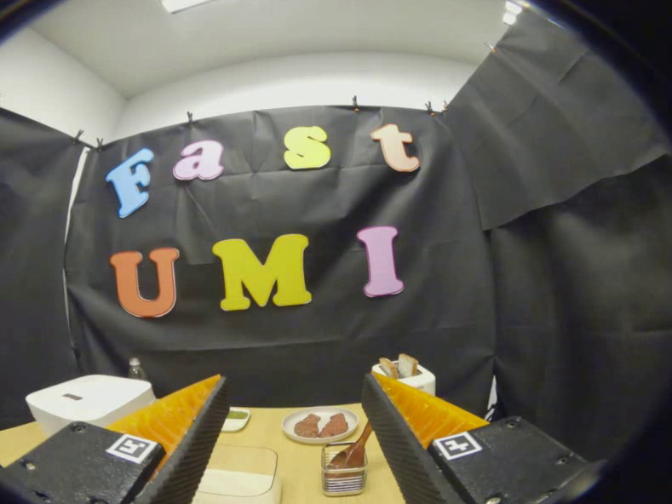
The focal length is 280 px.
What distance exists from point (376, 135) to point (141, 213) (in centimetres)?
109.4

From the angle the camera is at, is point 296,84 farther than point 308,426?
Yes

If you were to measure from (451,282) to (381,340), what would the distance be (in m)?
0.380

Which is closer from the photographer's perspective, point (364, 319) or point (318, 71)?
point (364, 319)

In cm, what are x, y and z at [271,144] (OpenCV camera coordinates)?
(-25.8, -53.2, 107.7)

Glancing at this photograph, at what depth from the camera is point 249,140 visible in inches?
42.12

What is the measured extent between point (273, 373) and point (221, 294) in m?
0.396

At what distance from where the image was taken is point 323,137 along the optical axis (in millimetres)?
1108

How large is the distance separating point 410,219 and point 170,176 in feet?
3.369

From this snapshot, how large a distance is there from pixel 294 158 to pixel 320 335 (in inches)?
31.69

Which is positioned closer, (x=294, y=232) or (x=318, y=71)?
(x=294, y=232)

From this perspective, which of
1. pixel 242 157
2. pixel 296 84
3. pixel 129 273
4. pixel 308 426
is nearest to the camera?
pixel 308 426

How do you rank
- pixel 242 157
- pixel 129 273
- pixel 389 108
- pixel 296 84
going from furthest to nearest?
pixel 296 84 > pixel 389 108 > pixel 242 157 > pixel 129 273

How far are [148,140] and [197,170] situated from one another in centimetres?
40.4

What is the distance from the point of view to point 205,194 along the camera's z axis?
99.9 centimetres

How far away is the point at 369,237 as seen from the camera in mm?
1047

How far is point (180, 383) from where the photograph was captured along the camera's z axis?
2.748 feet

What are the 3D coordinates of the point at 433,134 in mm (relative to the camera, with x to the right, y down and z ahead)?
(503, -651, 1176)

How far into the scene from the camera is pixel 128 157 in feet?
3.212

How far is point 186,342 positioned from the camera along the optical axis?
2.900 ft

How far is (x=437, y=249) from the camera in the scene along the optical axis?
3.480 ft

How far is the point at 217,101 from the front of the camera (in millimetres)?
1522

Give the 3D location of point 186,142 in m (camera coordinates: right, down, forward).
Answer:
(-0.653, -0.594, 1.034)
